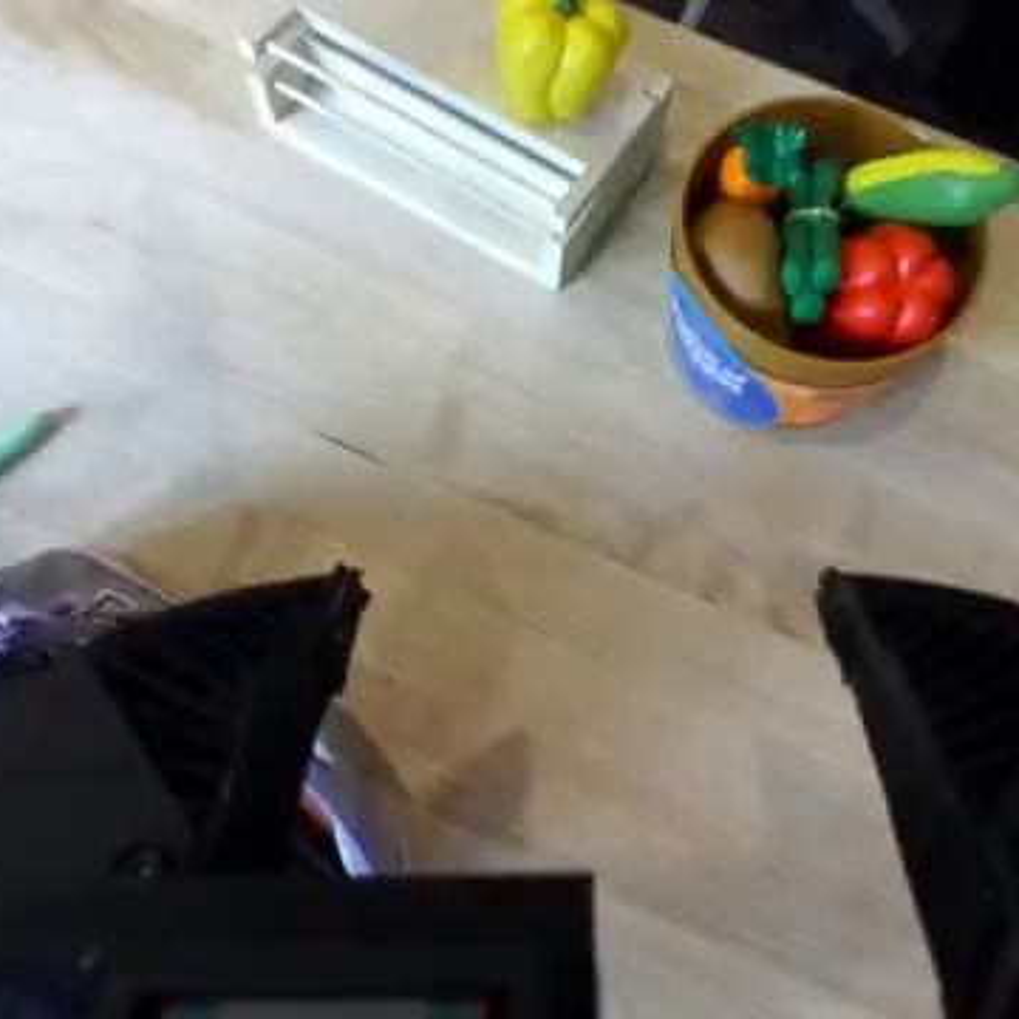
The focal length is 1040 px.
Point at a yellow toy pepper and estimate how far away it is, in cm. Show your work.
Pixel: (547, 80)
Edge pixels: (499, 60), (615, 60)
Span in pixels = 615 - 499 = 116 px
Actual span: about 5.3 cm
Distance from the camera = focal length * actual span / span in pixels = 1040 * 5.3 / 116 = 47.5 cm
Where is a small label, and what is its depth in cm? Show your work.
Pixel: (723, 380)
Edge pixels: (668, 312), (758, 425)
Span in pixels = sqrt((758 - 668)^2 + (425 - 312)^2) = 144 px
Actual span: about 6.8 cm
Distance from the camera = focal length * actual span / span in pixels = 1040 * 6.8 / 144 = 49.1 cm
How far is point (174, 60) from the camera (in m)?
0.563
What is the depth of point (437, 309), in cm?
52.4
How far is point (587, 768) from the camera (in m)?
0.455
